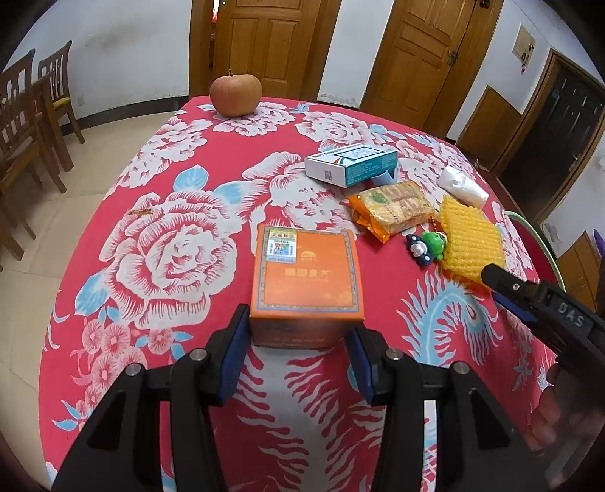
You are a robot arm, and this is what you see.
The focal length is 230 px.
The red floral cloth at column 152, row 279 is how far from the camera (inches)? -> 5.0
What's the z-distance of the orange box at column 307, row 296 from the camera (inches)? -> 3.7
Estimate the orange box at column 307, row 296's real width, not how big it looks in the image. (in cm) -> 4.6
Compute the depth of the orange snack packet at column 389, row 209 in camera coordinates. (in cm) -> 17.1
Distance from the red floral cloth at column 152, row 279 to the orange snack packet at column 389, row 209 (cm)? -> 17.8
